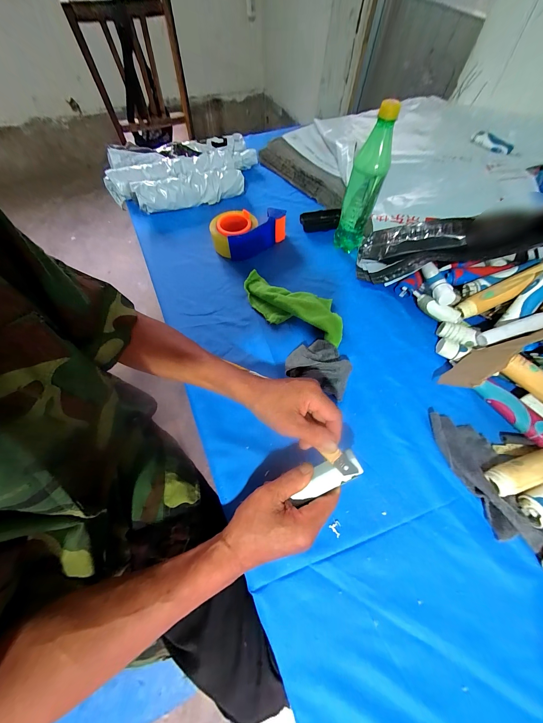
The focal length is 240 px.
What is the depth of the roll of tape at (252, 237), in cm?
53.4
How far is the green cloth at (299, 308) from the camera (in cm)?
45.7
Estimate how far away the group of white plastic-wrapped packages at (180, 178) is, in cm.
63.1
